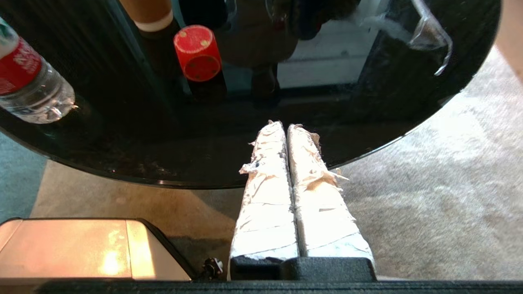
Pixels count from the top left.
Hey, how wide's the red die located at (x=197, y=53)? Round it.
5 centimetres
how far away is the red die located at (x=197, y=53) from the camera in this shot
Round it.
29 centimetres
